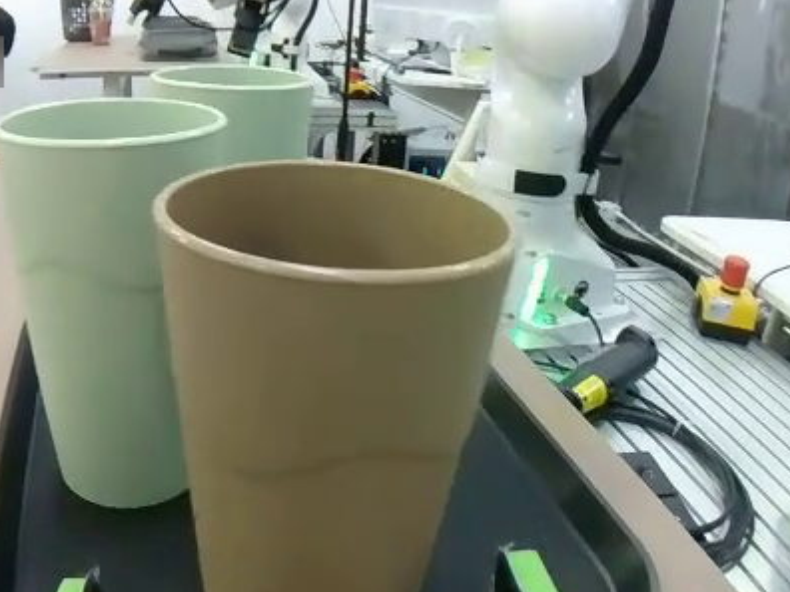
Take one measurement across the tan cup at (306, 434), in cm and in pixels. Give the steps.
Real size ≈ 7.0 cm
Endpoints: (185, 450), (472, 414)
Size in pixels = sqrt((472 - 185)^2 + (450 - 414)^2) = 289 px
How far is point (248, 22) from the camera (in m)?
0.683
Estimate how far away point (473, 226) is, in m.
0.184
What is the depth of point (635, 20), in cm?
347.0
